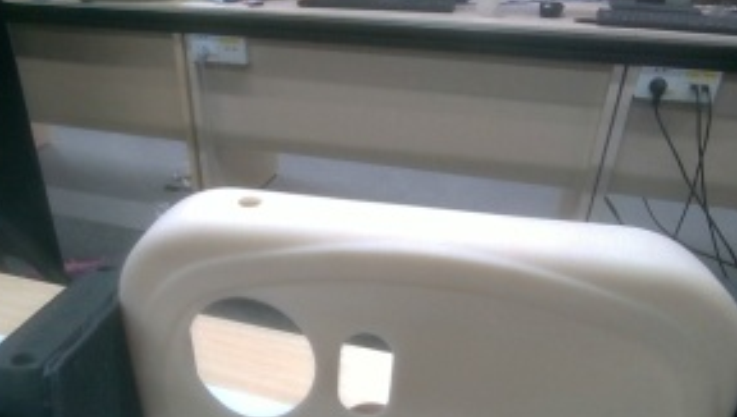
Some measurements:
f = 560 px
Can the camera see the cream phone case right now?
Answer: yes
